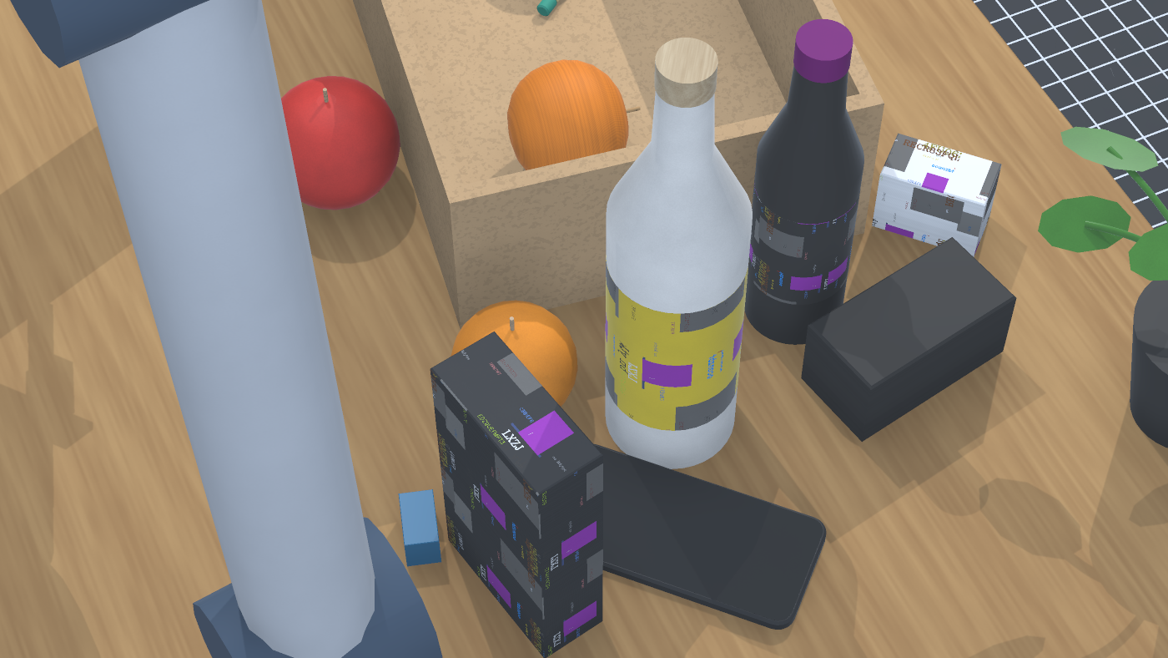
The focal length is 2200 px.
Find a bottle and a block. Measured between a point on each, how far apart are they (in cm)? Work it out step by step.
Bottle: at (805, 192), depth ≈ 120.7 cm
Block: at (420, 528), depth ≈ 121.8 cm
Difference in the image plane ≈ 28.2 cm
Depth difference = 121.8 - 120.7 = 1.1 cm
Distance = √(difference in the image plane² + depth difference²) = √(28.2² + 1.1²) = 28.2 cm
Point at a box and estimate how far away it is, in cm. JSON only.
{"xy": [521, 493], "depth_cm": 108.0}
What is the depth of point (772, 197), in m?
1.223
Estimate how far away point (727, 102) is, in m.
1.431
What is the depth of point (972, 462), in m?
1.269
